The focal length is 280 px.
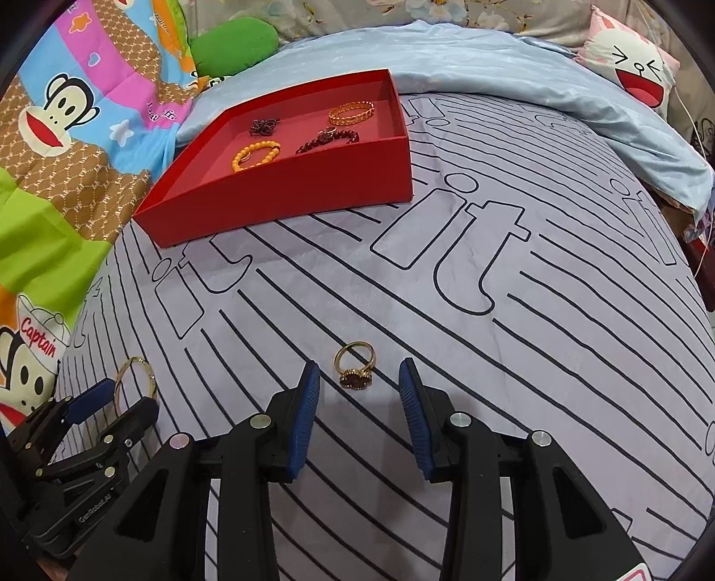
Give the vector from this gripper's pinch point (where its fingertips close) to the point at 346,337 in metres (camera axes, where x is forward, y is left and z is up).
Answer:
(0.013, 0.007, 0.018)

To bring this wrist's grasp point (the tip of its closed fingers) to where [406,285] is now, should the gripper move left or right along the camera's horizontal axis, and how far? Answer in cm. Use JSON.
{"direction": "right", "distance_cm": 2.5}

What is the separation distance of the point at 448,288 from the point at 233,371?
13.0cm

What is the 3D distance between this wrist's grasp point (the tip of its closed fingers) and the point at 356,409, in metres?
0.016

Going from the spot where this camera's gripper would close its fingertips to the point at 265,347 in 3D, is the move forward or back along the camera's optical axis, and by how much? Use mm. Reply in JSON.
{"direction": "forward", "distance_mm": 19}

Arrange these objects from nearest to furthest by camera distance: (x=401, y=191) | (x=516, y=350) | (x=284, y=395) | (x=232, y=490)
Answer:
1. (x=232, y=490)
2. (x=284, y=395)
3. (x=516, y=350)
4. (x=401, y=191)

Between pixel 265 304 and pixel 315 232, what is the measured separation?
0.060 metres

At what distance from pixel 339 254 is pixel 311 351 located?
6.3cm

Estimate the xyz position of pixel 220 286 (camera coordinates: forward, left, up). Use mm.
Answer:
(178, 97, 10)

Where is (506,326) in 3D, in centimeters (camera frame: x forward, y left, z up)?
(12.7, -7.5, -1.3)

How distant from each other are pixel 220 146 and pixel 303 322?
31.2 centimetres

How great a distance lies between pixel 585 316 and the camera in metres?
0.117

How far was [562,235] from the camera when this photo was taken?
14.6cm

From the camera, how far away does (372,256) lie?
16.4 centimetres

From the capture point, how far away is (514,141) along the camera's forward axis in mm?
210

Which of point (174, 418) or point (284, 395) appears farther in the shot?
point (174, 418)

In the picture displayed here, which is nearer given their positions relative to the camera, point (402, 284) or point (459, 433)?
point (459, 433)

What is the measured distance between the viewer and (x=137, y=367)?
0.522 ft

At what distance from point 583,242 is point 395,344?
14.8cm

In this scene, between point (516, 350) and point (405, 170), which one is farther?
point (405, 170)

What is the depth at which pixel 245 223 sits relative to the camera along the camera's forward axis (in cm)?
20.0

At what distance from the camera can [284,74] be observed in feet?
1.314

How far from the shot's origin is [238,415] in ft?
0.426

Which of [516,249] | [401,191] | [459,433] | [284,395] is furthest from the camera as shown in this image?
[401,191]

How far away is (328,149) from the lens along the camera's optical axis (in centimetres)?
14.4

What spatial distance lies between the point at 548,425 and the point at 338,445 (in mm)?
100

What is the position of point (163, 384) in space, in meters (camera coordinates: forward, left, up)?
(0.147, 0.132, -0.057)
